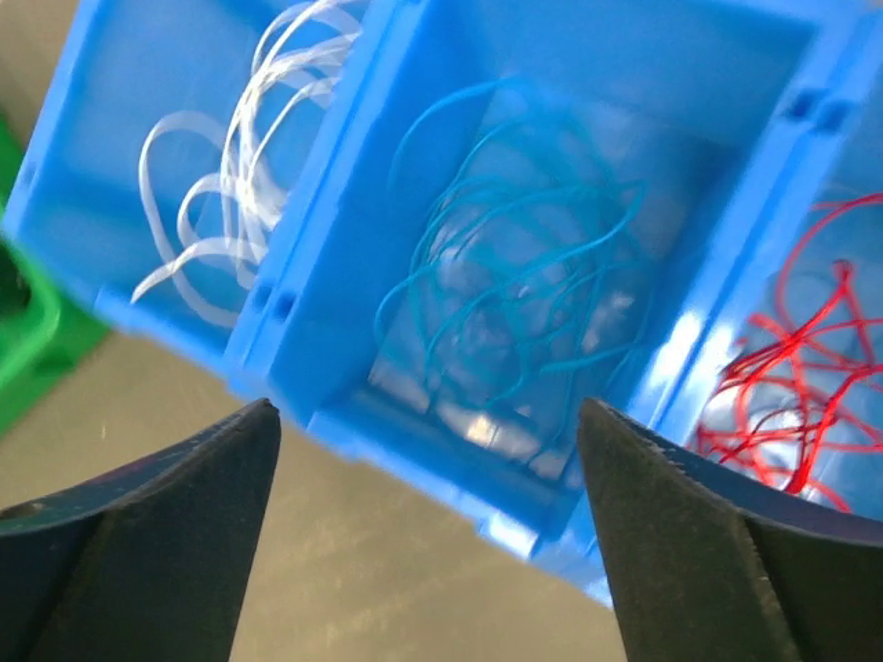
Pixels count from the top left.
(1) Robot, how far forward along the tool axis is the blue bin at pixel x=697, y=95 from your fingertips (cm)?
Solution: Around 15.5 centimetres forward.
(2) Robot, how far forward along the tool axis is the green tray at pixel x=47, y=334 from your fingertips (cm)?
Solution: Around 12.2 centimetres forward.
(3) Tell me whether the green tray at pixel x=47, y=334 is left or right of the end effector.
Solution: Confirmed: left.
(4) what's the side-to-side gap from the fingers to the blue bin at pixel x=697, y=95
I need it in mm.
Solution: Roughly 119 millimetres to the right for the blue bin at pixel x=697, y=95.
